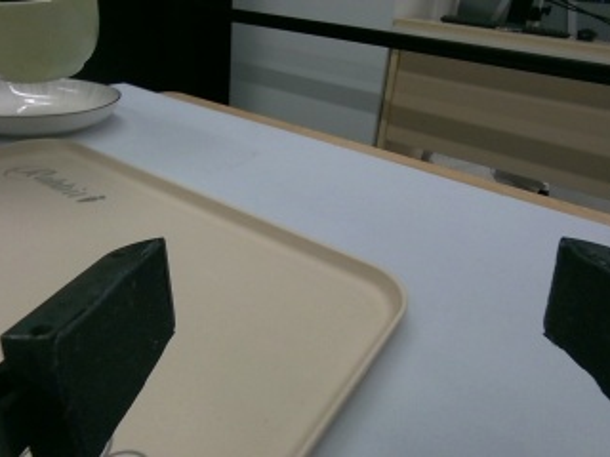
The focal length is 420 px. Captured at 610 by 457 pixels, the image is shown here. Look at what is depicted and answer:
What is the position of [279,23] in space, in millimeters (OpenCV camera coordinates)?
(-77, -619, 1251)

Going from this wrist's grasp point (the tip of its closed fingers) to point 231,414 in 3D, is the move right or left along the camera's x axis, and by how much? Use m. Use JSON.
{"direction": "left", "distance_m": 0.044}

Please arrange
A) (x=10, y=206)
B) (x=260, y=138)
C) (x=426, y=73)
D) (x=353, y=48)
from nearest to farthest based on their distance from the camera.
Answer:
(x=10, y=206) < (x=260, y=138) < (x=426, y=73) < (x=353, y=48)

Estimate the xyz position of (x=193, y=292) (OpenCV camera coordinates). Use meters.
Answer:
(-0.063, 0.037, 0.240)

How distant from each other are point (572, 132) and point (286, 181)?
1.131 metres

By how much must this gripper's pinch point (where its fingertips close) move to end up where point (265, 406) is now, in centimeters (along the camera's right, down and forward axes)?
(-3.0, 7.0, 6.6)

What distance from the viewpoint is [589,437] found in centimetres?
17.5

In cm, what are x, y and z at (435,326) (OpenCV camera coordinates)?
(7.4, 5.5, 23.1)

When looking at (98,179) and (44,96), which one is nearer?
(98,179)

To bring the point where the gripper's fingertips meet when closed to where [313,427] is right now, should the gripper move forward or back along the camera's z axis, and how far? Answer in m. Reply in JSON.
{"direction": "forward", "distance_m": 0.058}

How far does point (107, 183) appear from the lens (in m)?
0.352

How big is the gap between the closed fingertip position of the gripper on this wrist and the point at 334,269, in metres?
0.156

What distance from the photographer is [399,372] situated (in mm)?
201

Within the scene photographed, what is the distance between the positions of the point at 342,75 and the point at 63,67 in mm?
1238

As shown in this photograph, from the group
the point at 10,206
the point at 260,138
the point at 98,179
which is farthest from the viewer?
the point at 260,138

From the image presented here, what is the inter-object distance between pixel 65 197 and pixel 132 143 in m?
0.139

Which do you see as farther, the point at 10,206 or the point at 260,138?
the point at 260,138

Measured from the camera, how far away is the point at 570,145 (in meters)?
1.180

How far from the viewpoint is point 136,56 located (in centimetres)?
123.4

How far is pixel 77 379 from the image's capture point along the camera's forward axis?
62 mm

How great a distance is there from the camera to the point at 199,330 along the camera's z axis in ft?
0.704

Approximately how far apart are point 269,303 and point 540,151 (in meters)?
1.273

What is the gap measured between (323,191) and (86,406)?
12.91 inches

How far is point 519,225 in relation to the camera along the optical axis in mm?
352

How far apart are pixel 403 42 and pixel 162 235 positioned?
3.313 feet

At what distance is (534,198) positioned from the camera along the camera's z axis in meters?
0.460

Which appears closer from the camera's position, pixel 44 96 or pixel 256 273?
pixel 256 273
